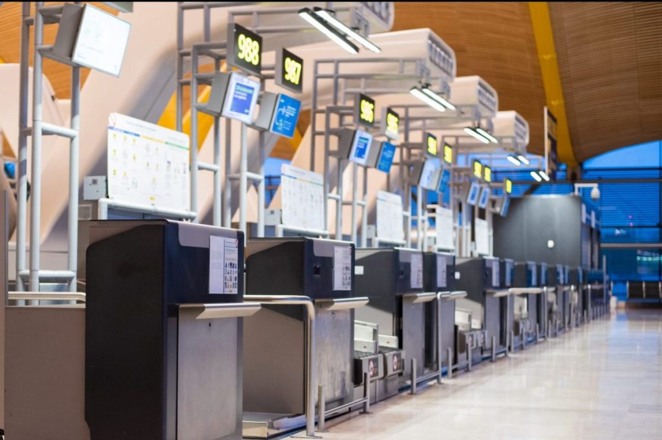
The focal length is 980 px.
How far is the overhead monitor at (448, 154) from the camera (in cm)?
1771.9
